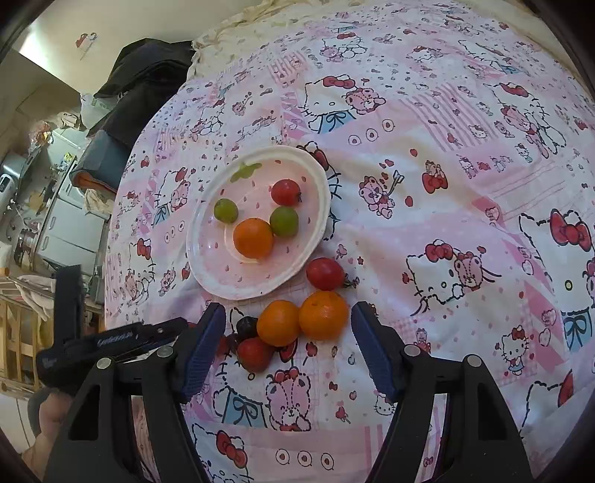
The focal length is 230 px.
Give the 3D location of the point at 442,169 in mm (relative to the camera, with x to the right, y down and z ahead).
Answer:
(145, -72, 171)

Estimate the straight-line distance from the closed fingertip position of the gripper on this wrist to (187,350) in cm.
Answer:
6.7

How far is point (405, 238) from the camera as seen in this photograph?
175 millimetres

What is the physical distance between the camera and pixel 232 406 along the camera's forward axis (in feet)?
0.604

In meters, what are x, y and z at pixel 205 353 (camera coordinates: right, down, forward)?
(-0.034, 0.044, 0.084)

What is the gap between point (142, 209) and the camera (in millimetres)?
389

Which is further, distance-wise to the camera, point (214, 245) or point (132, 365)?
point (214, 245)

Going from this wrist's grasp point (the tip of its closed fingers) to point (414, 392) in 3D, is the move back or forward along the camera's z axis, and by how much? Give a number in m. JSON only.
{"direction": "back", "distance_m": 0.077}

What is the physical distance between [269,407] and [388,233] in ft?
0.626

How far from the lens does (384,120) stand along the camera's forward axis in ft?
0.709

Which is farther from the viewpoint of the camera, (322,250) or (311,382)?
(322,250)

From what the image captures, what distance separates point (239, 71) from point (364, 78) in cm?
41.7

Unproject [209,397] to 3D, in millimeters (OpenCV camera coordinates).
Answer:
(-84, 160, 195)

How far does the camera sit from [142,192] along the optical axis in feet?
1.353

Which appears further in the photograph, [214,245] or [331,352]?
[214,245]

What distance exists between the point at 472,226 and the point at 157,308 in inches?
15.32

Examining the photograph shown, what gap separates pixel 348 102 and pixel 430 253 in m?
0.222

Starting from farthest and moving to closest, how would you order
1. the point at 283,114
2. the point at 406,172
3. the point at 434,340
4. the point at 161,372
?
1. the point at 283,114
2. the point at 406,172
3. the point at 434,340
4. the point at 161,372

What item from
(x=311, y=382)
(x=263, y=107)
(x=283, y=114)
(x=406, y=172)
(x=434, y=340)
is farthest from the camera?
(x=263, y=107)

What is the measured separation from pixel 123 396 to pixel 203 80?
0.871 metres

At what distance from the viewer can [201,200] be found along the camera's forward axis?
31.1 cm

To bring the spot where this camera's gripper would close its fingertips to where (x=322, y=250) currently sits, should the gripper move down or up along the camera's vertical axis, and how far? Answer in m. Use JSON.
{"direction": "up", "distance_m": 0.033}

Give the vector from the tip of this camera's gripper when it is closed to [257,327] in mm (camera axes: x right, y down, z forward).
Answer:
(-30, 38, 73)

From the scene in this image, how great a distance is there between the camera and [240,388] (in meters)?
0.192

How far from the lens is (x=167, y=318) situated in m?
0.272

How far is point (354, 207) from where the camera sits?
224mm

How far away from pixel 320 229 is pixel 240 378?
0.168 meters
